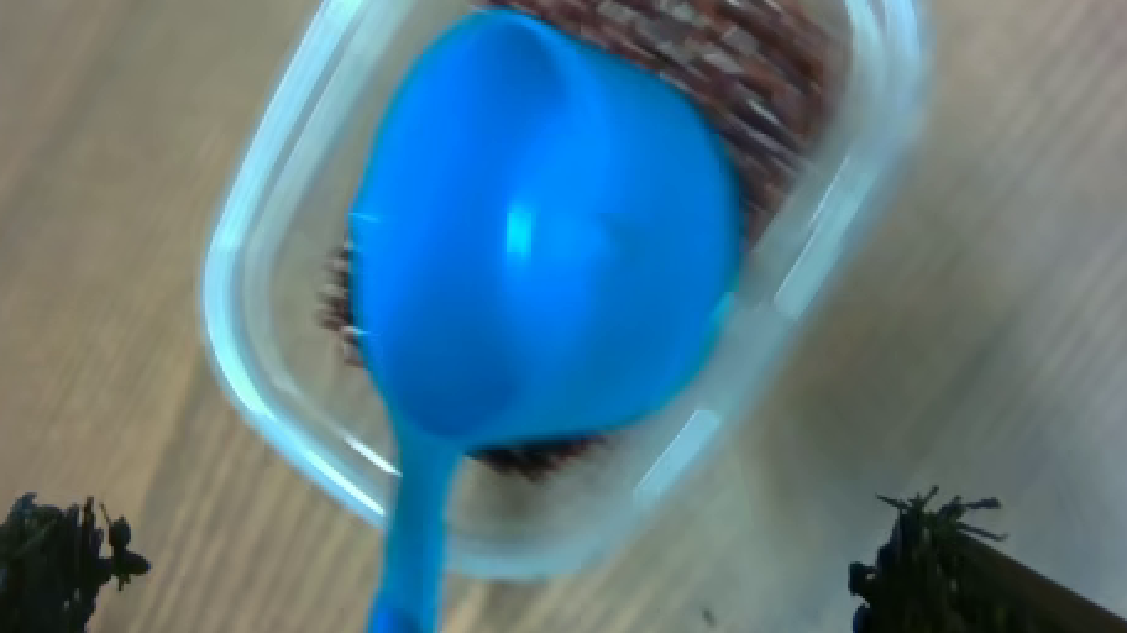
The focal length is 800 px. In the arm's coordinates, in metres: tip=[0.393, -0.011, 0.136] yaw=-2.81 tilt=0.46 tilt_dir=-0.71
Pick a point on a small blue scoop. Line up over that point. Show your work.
Small blue scoop: at (470, 228)
Going straight down, the gripper lands at: (570, 437)
Offset right in the image ~ -0.029 m
Offset up in the image ~ 0.039 m
Image right, in the arm's axes = (cos(yaw), sin(yaw)) = (cos(-2.81), sin(-2.81)) = (-0.946, -0.326)
Image up, in the arm's axes = (-sin(yaw), cos(yaw)) = (0.326, -0.946)
Move = offset right * image right + offset up * image up = -0.029 * (-0.946, -0.326) + 0.039 * (0.326, -0.946) = (0.040, -0.027) m
Goal = tip + move = (0.393, -0.011) + (0.040, -0.027) = (0.433, -0.038) m
Length of the move = sqrt(0.040**2 + (-0.027)**2) = 0.048 m
Lined up to begin with (within 0.02 m)? 0.048 >= 0.02, so no
